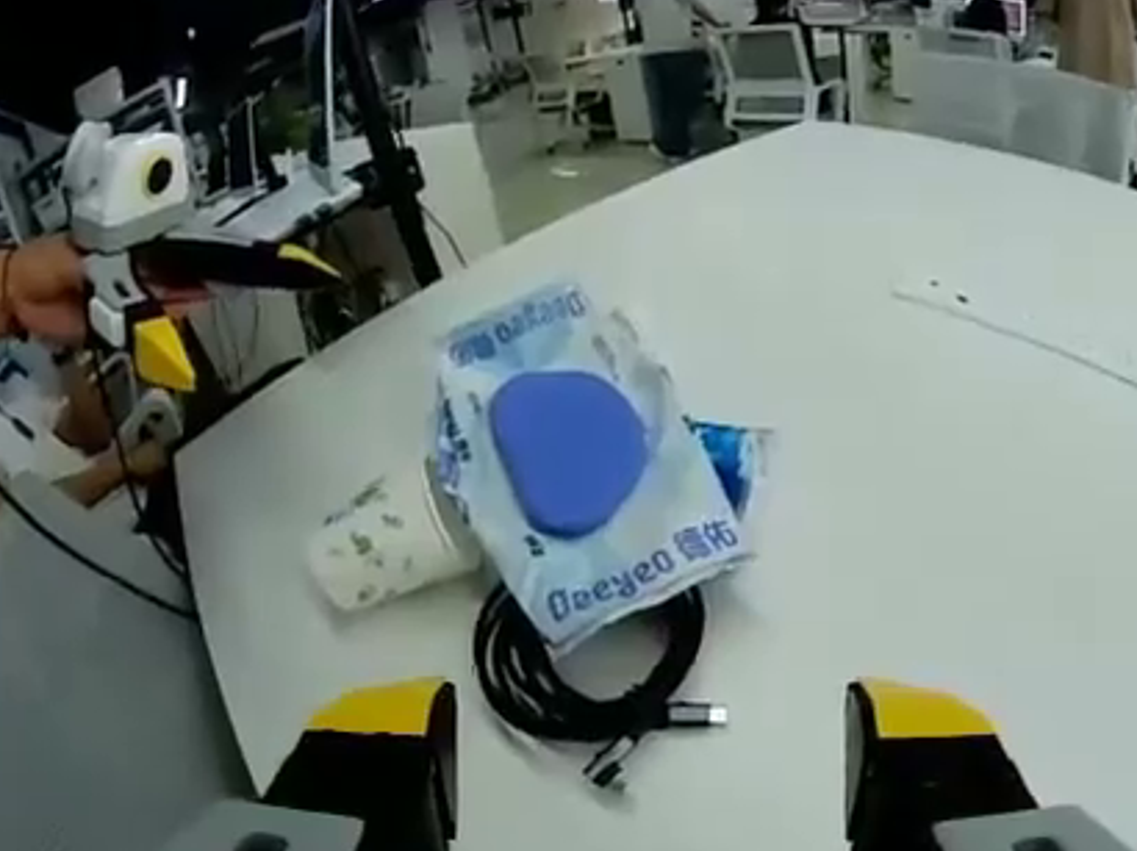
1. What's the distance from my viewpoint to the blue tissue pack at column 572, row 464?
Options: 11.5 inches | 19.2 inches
11.5 inches
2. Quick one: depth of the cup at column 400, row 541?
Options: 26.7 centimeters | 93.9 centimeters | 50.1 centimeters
26.7 centimeters
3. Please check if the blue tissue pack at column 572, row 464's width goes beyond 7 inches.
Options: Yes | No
No
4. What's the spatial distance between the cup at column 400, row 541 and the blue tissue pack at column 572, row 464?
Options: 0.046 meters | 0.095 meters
0.095 meters
